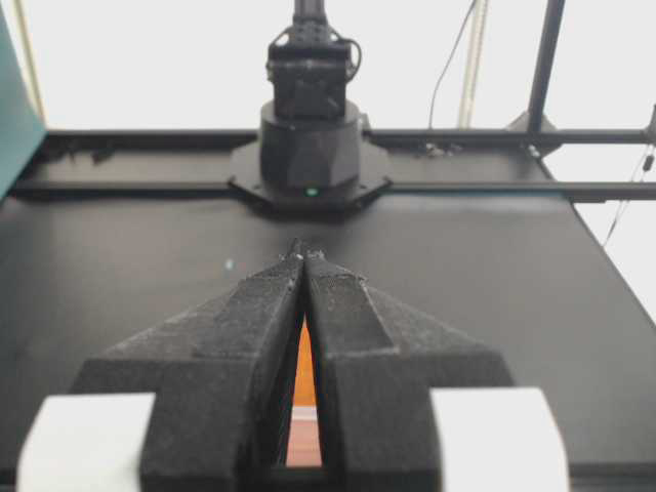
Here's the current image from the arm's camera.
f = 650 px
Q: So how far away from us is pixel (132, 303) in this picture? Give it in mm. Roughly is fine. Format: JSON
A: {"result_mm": 132}
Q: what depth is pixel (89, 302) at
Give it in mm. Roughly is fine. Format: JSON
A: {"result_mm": 121}
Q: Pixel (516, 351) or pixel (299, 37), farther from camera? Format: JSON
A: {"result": "pixel (299, 37)"}
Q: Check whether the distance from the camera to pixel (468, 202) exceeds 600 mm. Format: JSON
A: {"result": true}
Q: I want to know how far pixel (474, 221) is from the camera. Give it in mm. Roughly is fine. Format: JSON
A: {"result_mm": 767}
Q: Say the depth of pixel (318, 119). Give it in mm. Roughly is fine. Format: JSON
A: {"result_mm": 773}
